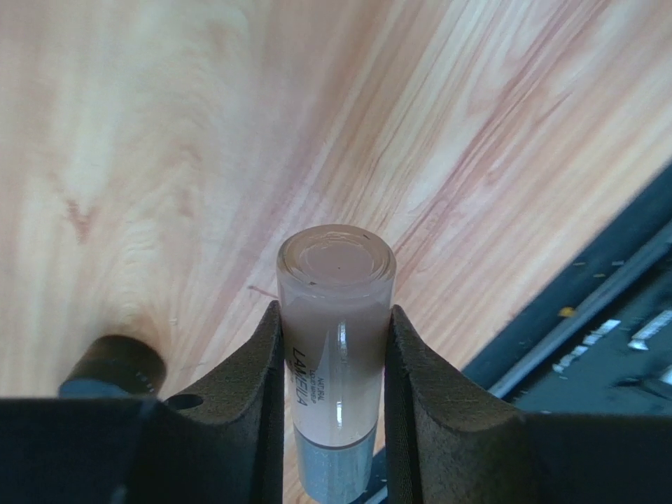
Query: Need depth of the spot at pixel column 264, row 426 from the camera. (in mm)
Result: 70
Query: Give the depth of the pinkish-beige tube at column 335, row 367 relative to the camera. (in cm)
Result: 12.3
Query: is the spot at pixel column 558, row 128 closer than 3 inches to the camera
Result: Nope
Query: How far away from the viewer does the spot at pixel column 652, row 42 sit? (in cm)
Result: 14.9
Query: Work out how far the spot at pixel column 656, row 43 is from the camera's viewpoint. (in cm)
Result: 14.8
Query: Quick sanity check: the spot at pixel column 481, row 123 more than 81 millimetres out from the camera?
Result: Yep
